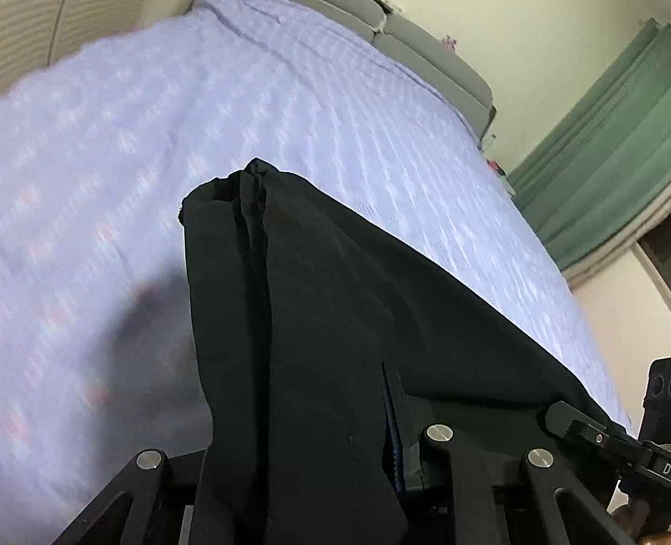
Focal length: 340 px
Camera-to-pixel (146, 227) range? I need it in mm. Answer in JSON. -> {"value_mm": 283}
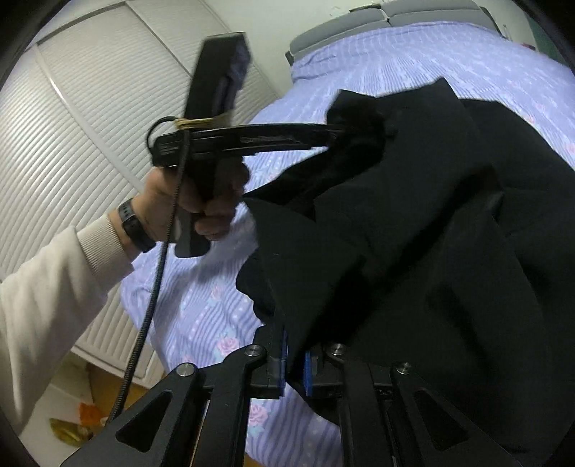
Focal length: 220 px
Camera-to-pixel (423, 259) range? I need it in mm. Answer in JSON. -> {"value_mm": 103}
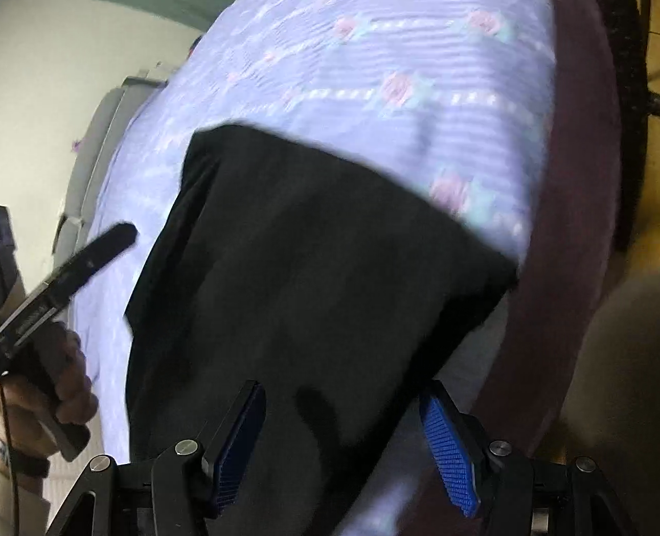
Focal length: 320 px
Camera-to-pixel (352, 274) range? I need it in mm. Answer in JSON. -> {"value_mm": 122}
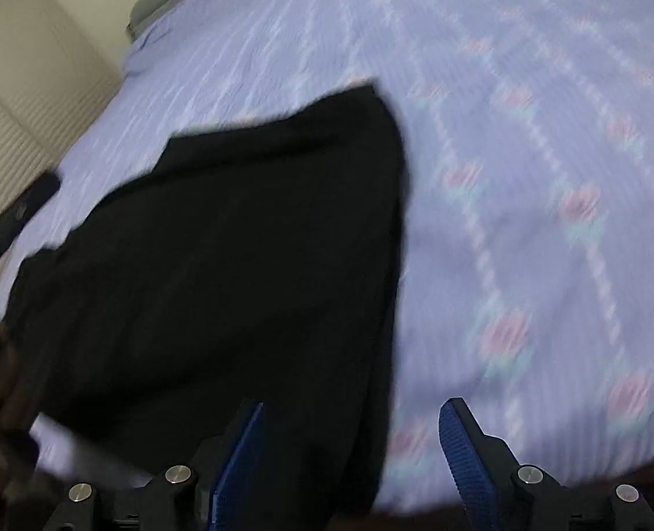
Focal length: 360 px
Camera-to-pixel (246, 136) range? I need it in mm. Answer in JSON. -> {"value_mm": 249}
